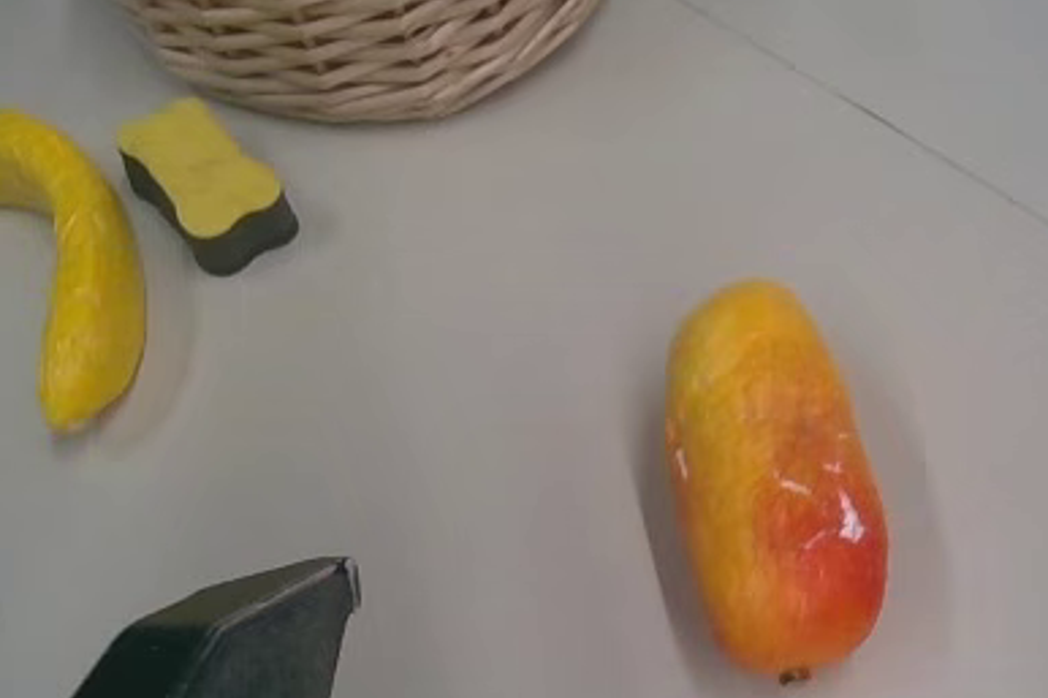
(1) Tell me the width of the mango in the real world.
Solution: Around 0.050 metres, I'd say.
